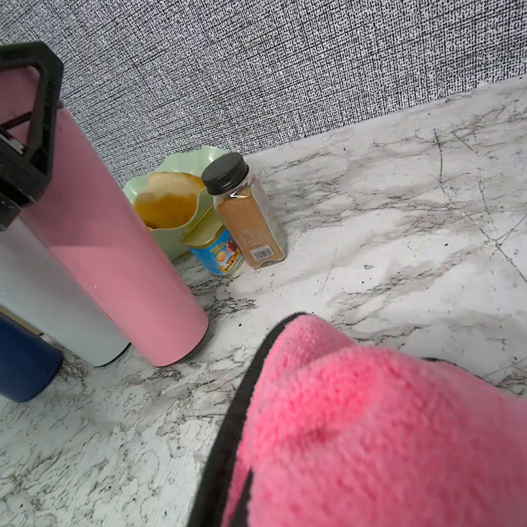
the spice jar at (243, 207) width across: 4.7 centimeters
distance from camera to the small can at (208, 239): 33.8 centimeters
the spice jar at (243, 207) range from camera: 29.7 centimeters
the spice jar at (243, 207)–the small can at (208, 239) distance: 6.4 centimeters
